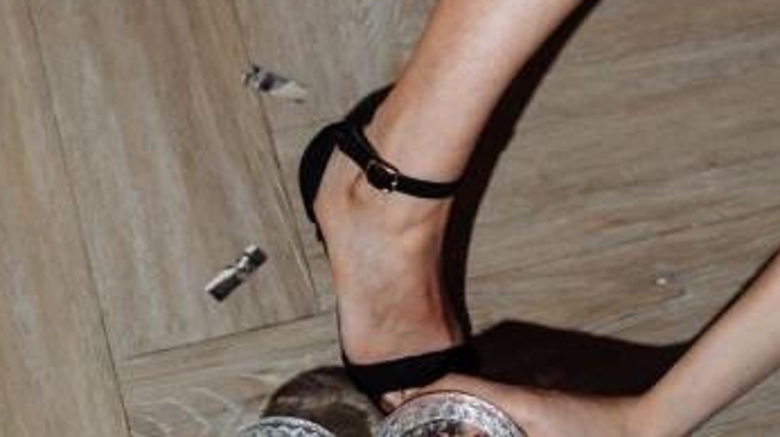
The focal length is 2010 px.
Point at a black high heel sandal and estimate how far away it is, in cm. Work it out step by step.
Pixel: (379, 181)
Edge pixels: (343, 118), (418, 386)
Size in pixels = √((418 - 343)² + (386 - 118)²) = 278 px
Actual size ≈ 16.0 cm
Distance = focal length × actual size / size in pixels = 2010 × 16.0 / 278 = 115.7 cm
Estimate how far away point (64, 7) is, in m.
1.256
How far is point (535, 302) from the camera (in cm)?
124.0
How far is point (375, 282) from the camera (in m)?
1.149
